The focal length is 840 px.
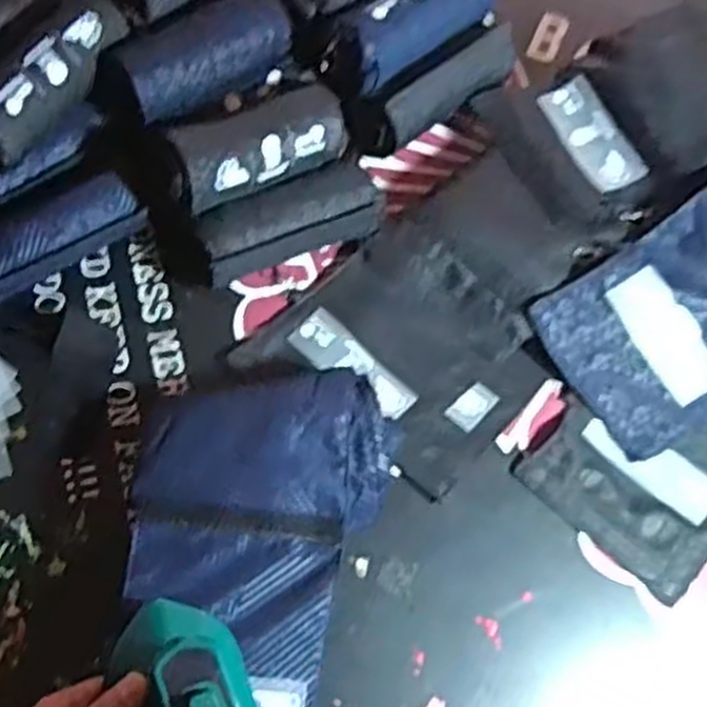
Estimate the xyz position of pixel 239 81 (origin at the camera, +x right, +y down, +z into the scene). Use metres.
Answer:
(-0.093, -0.210, 0.672)

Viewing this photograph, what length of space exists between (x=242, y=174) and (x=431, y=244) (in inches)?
6.41

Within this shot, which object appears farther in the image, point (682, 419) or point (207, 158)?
point (682, 419)

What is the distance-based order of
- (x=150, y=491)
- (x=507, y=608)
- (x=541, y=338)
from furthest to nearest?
(x=541, y=338)
(x=507, y=608)
(x=150, y=491)

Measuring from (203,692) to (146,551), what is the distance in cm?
12.4

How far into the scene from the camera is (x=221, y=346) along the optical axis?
2.113ft

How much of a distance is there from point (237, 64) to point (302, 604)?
0.404 m

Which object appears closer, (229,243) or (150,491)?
(150,491)

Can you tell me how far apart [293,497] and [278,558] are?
0.041m

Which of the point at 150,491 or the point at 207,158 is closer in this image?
the point at 150,491

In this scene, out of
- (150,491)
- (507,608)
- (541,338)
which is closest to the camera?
(150,491)

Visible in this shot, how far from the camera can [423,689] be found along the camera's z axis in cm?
56.8

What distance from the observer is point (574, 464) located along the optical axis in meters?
0.653

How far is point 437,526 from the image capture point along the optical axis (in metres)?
0.619

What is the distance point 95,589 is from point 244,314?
241 millimetres

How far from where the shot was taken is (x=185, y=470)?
538 mm

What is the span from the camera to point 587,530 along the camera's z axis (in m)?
0.641

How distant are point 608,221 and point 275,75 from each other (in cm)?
28.8

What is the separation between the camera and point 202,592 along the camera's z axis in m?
0.510

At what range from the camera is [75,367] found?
0.610m

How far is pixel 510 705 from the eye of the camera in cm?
57.7

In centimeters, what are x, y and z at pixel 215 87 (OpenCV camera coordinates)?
(-10.9, -20.1, 65.1)

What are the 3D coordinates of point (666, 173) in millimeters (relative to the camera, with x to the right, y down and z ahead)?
(236, -137, 737)
